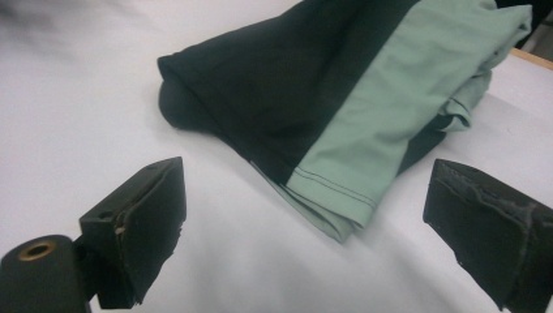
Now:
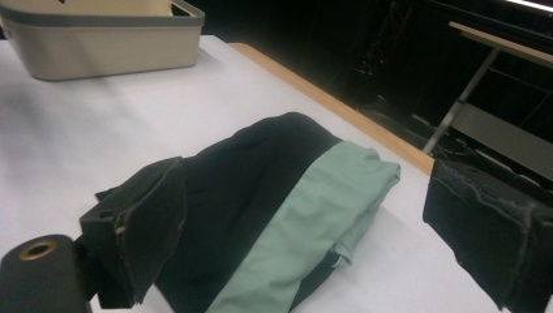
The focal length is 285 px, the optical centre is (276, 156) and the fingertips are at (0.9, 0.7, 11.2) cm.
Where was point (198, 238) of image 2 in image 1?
[280, 90]
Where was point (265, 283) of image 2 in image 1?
[368, 135]
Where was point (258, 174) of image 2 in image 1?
[345, 23]
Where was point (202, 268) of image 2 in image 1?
[289, 119]
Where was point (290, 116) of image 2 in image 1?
out of view
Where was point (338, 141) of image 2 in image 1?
out of view
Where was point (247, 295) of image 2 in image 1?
[347, 147]
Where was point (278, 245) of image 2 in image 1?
[379, 97]
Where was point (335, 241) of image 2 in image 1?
[448, 99]
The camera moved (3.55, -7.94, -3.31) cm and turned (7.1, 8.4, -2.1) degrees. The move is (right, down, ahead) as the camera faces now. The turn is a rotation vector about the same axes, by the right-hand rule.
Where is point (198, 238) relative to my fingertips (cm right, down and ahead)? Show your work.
Same point in image 1: (280, 90)
Lens distortion: small
Corrected for the turn = (280, 90) rotated by (-7.1, -8.4, 2.1) degrees = (240, 125)
Parallax in y = 125 - 238 = -113 px
Pixels from centre = 125 - 156 = -31 px
Depth = (focal length * move down - pixels from centre * move ahead) / parallax = (285 * (-7.94) - (-31) * (-3.31)) / (-113) = (-2262.9 - 102.61) / (-113) = -2365.51 / (-113) = 20.9 cm
Right of the camera = (x - centre x) * depth / focal length = (198 - 276) * 20.9 / 285 = -5.7 cm
Down from the camera = (y - centre y) * depth / focal length = (238 - 156) * 20.9 / 285 = 6.0 cm
Offset = (right, down, depth) - fingertips = (-5.7, 6.0, 20.9) - (0.9, 0.7, 11.2) = (-6.6, 5.3, 9.7) cm
Between the fingers? no
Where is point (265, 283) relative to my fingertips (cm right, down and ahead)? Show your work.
Same point in image 1: (368, 135)
Lens distortion: small
Corrected for the turn = (368, 135) rotated by (-7.1, -8.4, 2.1) degrees = (324, 173)
Parallax in y = 173 - 283 = -110 px
Pixels from centre = 173 - 156 = 17 px
Depth = (focal length * move down - pixels from centre * move ahead) / parallax = (285 * (-7.94) - 17 * (-3.31)) / (-110) = (-2262.9 - (-56.27)) / (-110) = -2206.63 / (-110) = 20.1 cm
Right of the camera = (x - centre x) * depth / focal length = (265 - 276) * 20.1 / 285 = -0.8 cm
Down from the camera = (y - centre y) * depth / focal length = (283 - 156) * 20.1 / 285 = 9.0 cm
Offset = (right, down, depth) - fingertips = (-0.8, 9.0, 20.1) - (0.9, 0.7, 11.2) = (-1.7, 8.3, 8.9) cm
Between the fingers? no
